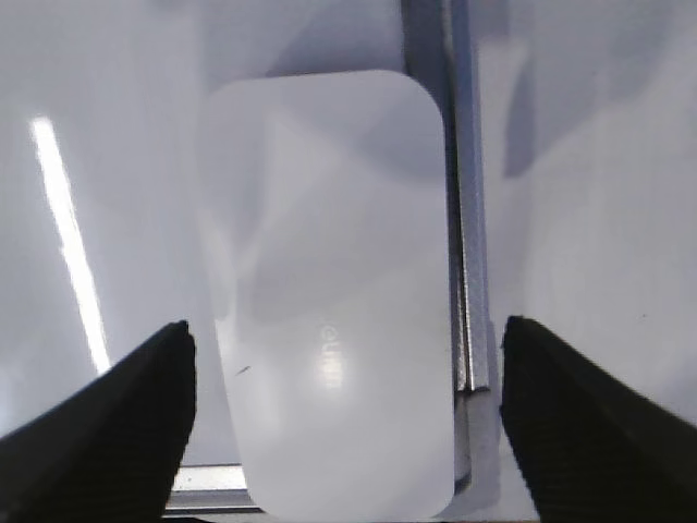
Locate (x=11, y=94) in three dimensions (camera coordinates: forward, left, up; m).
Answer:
(0.161, 0.102, 0.044)

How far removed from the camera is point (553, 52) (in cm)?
15.2

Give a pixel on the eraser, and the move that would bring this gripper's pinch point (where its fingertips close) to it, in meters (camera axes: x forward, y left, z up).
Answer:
[327,293], offset (0.014, 0.005, 0.012)

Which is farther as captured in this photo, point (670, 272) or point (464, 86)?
point (670, 272)

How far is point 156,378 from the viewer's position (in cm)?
9.7

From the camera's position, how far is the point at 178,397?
10.9cm

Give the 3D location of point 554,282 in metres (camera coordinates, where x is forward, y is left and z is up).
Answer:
(0.173, -0.066, -0.013)

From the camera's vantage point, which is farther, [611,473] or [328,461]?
[328,461]

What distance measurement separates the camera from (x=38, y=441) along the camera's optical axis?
0.073m

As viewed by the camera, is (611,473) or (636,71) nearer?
(611,473)

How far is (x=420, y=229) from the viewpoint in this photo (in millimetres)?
130

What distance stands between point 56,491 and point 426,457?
0.105m

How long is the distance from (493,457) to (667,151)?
4.25 inches

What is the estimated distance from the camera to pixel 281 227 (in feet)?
0.433

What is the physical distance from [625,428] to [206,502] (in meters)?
0.164

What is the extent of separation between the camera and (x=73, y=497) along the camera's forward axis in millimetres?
69

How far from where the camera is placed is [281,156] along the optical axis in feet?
0.424
